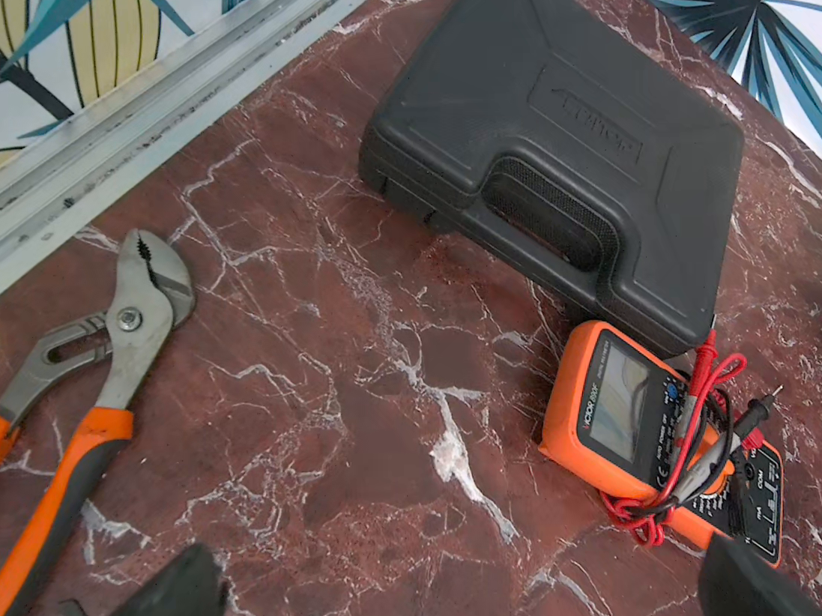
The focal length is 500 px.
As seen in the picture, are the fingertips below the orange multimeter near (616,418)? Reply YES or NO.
YES
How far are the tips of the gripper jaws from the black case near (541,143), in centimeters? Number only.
24
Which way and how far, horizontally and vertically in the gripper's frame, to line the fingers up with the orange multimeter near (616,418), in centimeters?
right by 9, down by 10
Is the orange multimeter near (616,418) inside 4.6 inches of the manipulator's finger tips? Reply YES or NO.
NO
